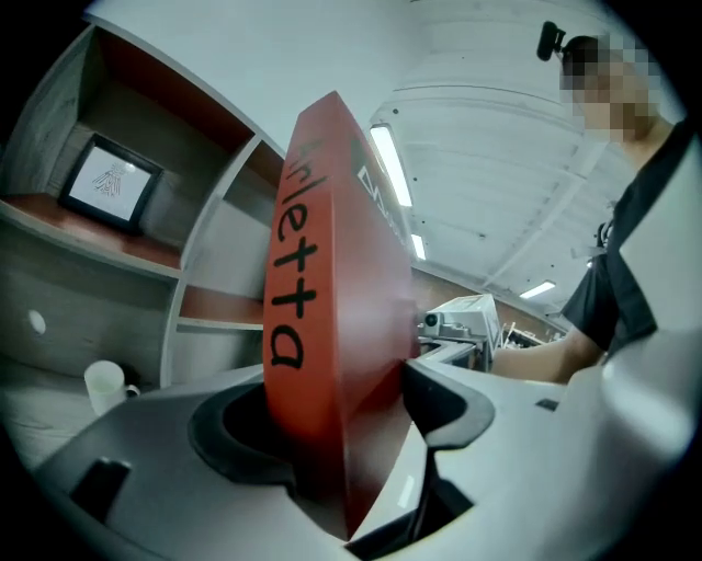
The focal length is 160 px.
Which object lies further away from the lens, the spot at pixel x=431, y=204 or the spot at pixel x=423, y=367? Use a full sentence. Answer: Of the pair the spot at pixel x=431, y=204 and the spot at pixel x=423, y=367, the one farther out is the spot at pixel x=431, y=204.
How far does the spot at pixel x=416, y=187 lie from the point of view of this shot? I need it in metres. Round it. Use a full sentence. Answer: The distance between the lens and the spot at pixel x=416, y=187 is 2.3 m.
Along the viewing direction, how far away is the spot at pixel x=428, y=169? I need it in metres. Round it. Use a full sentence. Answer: In this image, the depth of the spot at pixel x=428, y=169 is roughly 1.9 m.
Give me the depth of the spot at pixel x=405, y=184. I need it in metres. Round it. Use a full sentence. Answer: The camera's distance to the spot at pixel x=405, y=184 comes out to 1.8 m.
